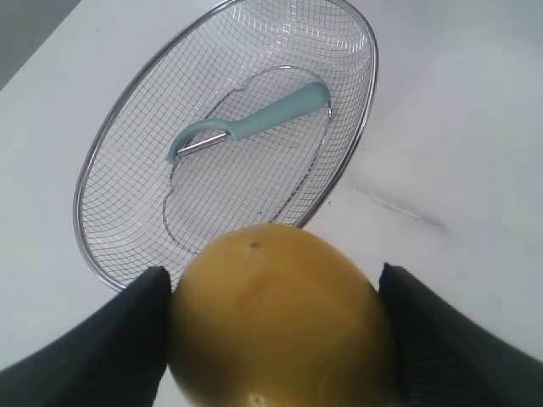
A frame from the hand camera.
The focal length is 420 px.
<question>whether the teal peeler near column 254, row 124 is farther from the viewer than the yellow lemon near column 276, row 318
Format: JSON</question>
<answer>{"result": true}</answer>
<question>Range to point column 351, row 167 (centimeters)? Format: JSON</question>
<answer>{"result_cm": 37.3}</answer>
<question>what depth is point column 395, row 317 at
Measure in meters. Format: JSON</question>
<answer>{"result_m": 0.104}</answer>
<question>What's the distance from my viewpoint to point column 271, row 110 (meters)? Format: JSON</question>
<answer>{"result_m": 0.393}</answer>
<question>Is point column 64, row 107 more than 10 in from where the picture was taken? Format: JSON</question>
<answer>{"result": true}</answer>
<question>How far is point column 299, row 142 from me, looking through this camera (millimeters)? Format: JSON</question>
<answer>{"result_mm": 393}</answer>
